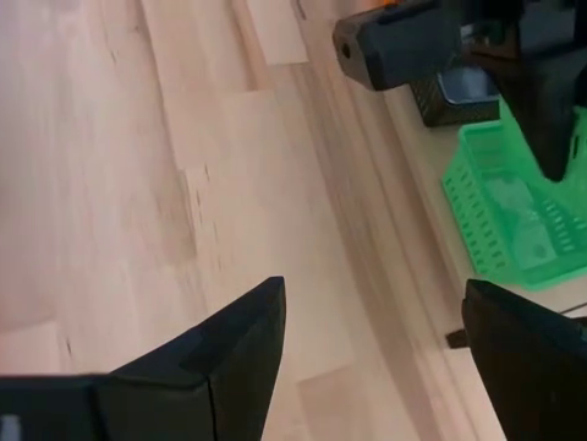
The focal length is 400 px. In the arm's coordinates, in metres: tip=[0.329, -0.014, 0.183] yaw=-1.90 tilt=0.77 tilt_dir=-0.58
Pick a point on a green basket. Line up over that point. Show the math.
Green basket: pixel (511, 259)
Going straight down, the gripper lands at: (293, 348)
Gap right in the image ≈ 0.122 m
Gap up in the image ≈ 0.049 m
Image right, in the arm's axes = (cos(yaw), sin(yaw)) = (cos(-1.90), sin(-1.90)) = (-0.323, -0.946)
Image up, in the arm's axes = (-sin(yaw), cos(yaw)) = (0.946, -0.323)
Move = gap right * image right + gap up * image up = 0.122 * (-0.323, -0.946) + 0.049 * (0.946, -0.323) = (0.007, -0.131) m
Target = tip + move = (0.329, -0.014) + (0.007, -0.131) = (0.336, -0.145) m
Distance to move = sqrt(0.007^2 + (-0.131)^2) = 0.131 m
Lined up before the move (within 0.02 m)? 0.131 >= 0.02, so no
